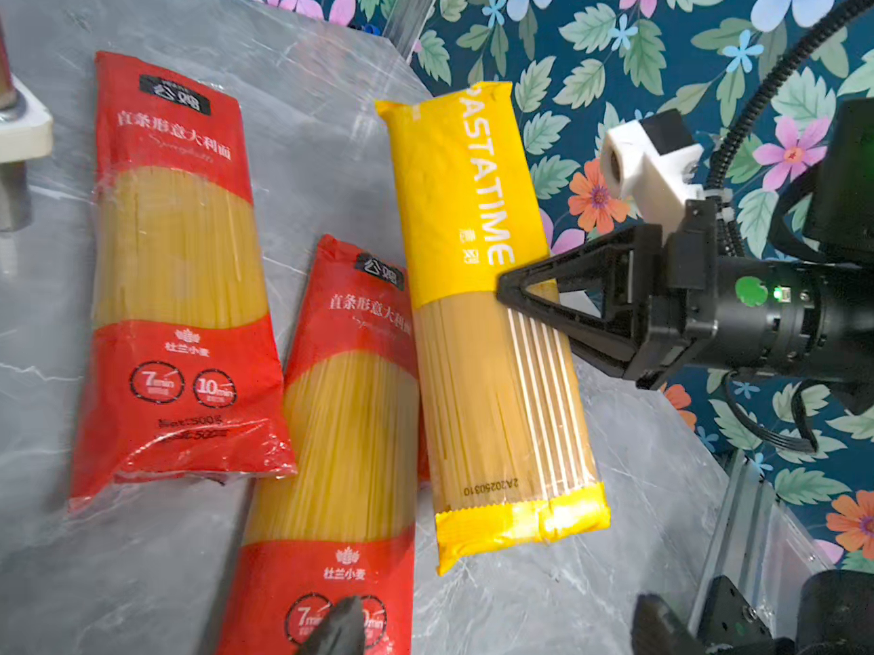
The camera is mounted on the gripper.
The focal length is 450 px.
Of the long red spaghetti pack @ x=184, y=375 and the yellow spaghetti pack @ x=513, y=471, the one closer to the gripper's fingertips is the yellow spaghetti pack.
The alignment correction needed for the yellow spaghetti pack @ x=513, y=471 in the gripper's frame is 0.3 inches to the right and 2.2 inches down.
